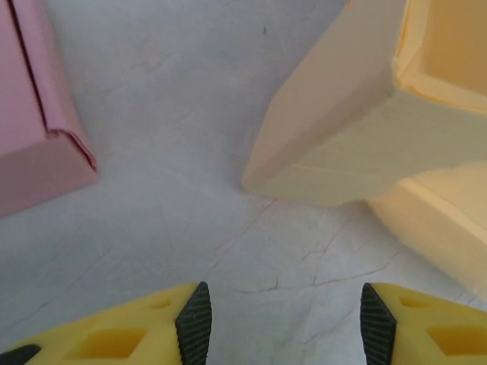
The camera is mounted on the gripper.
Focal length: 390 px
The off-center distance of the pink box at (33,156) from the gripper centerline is 7 centimetres left.
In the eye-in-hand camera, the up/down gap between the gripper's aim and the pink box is 2 centimetres up.
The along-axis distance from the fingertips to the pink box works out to 3 centimetres.
